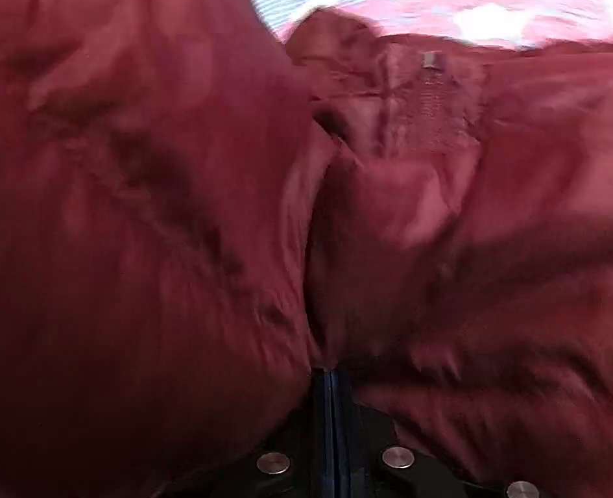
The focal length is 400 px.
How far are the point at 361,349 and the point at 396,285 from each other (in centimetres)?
2.0

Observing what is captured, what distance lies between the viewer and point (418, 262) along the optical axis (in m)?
0.103

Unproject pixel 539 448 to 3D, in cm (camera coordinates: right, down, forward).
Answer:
(5.2, 4.4, 7.1)

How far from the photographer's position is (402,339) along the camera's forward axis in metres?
0.100

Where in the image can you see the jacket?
(608,268)

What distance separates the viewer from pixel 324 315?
0.108 metres

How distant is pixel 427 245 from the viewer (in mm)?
104

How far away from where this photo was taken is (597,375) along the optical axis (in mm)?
70

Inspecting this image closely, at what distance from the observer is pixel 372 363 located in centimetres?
10.3

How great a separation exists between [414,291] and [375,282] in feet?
0.036

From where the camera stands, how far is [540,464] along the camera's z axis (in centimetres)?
7.0

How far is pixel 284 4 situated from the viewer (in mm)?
289

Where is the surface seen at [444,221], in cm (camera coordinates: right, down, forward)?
(3.7, -0.8, 10.5)
